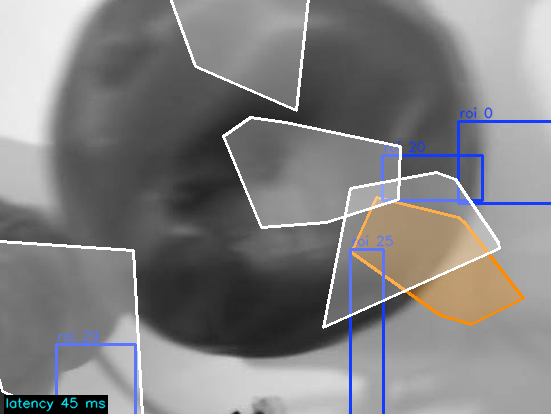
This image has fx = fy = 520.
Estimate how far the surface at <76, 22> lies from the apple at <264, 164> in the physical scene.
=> 8.9 cm
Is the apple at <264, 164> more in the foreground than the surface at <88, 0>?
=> yes
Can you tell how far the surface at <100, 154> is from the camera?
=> 7.9 cm
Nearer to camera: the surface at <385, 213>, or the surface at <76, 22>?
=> the surface at <385, 213>
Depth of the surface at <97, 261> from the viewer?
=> 8.6 cm
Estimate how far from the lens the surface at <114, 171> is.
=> 7.9 cm
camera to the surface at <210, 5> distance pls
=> 7.4 cm
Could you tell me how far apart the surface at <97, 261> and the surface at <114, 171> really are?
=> 1.7 cm
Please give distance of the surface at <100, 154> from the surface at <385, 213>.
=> 4.4 cm
